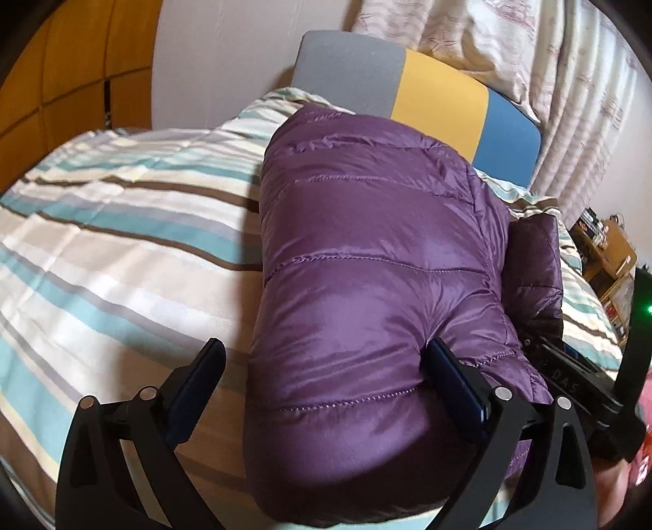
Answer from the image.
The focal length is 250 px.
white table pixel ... White table not found.
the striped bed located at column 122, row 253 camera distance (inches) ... 6.5
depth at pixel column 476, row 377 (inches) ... 3.0
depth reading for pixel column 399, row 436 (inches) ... 3.0
